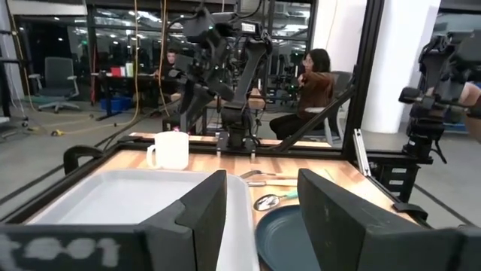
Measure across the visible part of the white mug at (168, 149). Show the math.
Real span ≈ 10.7 cm
Endpoints: (147, 149), (188, 150)
Apparent span = sqrt((188 - 147)^2 + (150 - 149)^2) = 41 px
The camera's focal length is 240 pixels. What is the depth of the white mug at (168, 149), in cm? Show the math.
Distance = focal length * real span / apparent span = 240 * 10.7 / 41 = 62.6 cm
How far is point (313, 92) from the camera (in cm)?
211.5
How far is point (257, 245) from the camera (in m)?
0.36
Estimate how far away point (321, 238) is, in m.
0.08
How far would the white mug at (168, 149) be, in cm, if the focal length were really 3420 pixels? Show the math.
Distance = focal length * real span / apparent span = 3420 * 10.7 / 41 = 892.5 cm
